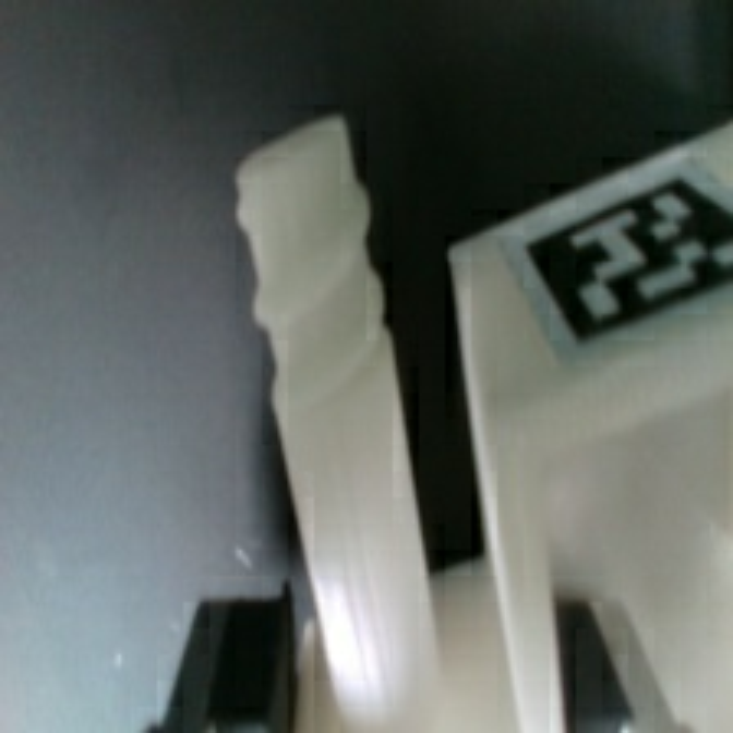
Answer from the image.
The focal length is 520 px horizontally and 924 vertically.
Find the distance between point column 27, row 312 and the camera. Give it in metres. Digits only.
0.090

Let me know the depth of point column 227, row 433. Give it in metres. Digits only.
0.095

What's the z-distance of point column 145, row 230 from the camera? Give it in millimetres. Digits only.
87

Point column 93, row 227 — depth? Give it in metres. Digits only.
0.087

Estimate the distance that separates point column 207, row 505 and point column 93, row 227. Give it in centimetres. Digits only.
3.4

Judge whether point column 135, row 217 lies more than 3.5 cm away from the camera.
Yes

